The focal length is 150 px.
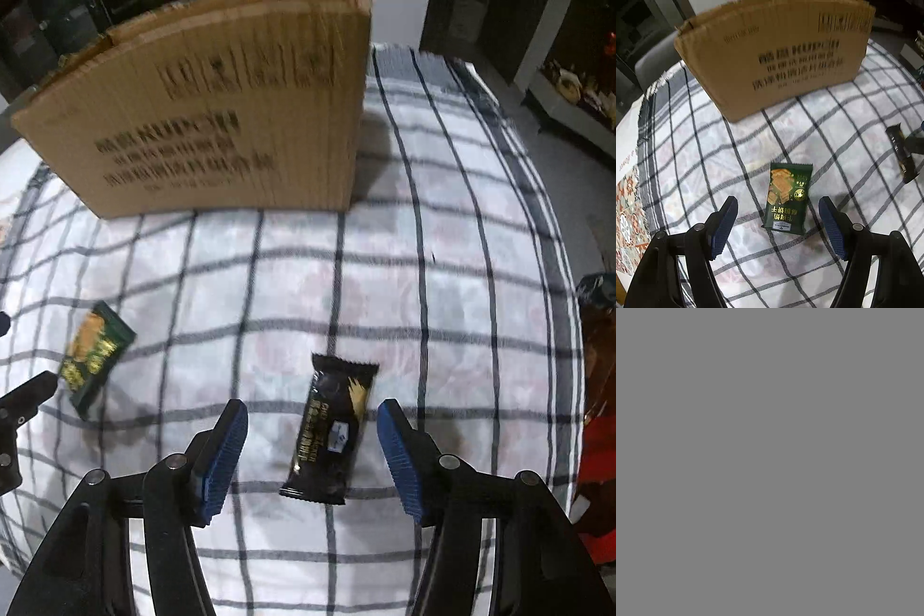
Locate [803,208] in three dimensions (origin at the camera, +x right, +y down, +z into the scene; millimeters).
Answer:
(39, 64, 158)

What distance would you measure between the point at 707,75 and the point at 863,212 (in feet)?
0.792

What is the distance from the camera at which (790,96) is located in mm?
204

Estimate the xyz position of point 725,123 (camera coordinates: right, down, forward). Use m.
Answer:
(-0.070, -0.049, 0.221)

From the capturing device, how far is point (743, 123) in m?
0.215

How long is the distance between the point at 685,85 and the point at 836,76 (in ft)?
1.083

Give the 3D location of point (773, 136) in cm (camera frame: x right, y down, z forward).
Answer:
(0.5, -2.3, 20.1)

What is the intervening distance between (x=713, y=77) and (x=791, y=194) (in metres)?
0.155

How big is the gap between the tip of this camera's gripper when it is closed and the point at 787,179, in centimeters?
4.4

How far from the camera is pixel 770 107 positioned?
216mm

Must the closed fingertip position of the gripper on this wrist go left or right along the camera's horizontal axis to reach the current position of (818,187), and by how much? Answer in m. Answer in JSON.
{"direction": "right", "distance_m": 0.053}

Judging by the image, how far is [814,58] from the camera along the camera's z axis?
145 mm

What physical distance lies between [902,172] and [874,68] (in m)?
0.232

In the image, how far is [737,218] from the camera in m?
0.174

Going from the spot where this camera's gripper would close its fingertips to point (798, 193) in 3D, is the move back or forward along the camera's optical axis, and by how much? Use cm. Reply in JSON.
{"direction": "forward", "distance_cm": 3.4}

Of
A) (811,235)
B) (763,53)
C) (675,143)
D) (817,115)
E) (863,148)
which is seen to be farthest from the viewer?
(675,143)

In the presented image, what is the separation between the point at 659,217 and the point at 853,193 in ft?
1.061

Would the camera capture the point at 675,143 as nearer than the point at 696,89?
Yes

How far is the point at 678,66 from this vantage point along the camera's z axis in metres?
0.334

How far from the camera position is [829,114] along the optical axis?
19.8 cm

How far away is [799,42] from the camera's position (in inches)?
4.69

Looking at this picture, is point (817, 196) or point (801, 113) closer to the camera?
point (817, 196)

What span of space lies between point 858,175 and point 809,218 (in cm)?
8.6

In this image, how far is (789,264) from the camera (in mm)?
145

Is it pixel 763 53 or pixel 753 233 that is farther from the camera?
pixel 753 233

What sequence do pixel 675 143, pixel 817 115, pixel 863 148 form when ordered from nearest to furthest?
pixel 863 148
pixel 817 115
pixel 675 143

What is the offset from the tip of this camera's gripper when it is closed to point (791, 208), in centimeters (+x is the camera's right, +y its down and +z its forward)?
(1.7, 2.1, 2.9)
